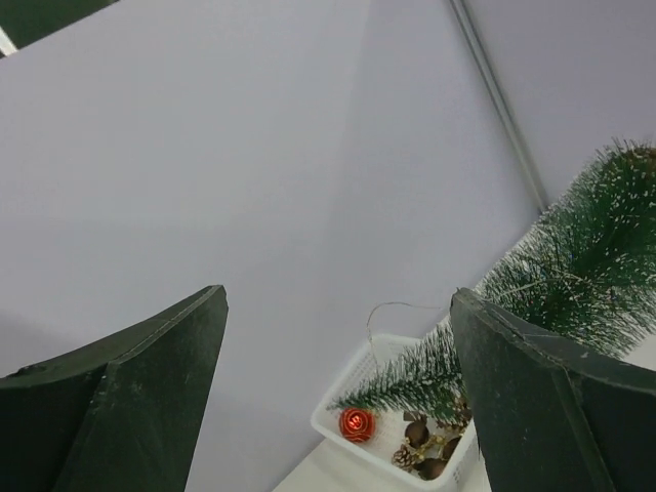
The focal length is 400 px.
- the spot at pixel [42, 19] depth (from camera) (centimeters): 111
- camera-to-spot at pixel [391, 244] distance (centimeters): 95
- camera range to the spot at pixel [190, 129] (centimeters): 73
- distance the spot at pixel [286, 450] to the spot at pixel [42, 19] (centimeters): 132
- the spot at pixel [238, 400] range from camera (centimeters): 83
